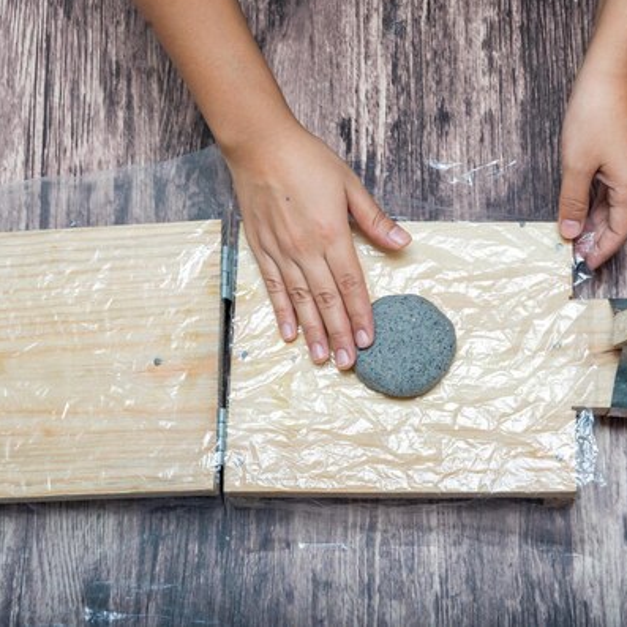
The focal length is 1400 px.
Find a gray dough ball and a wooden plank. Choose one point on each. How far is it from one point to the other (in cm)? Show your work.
Gray dough ball: at (406, 348), depth: about 97.5 cm
Wooden plank: at (439, 425), depth: about 98.5 cm
Offset across the image: about 6.0 cm
Depth offset = 98.5 - 97.5 = 1.0 cm
Total distance = sqrt(offset across the image^2 + depth offset^2) = sqrt(6.0^2 + 1.0^2) = 6.1 cm
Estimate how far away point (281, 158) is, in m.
0.992
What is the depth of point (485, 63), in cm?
113.7
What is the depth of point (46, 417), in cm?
98.5
